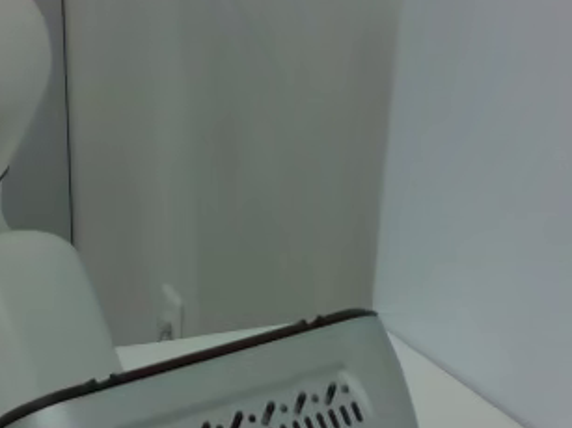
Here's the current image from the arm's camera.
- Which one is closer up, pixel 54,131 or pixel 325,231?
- Pixel 325,231 is closest.
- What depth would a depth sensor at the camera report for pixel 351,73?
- The depth is 117.7 centimetres.
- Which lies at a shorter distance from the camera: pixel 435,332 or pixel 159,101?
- The closer one is pixel 435,332.
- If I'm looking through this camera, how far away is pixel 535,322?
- Approximately 69.8 centimetres.
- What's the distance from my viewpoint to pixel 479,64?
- Around 72.9 centimetres.
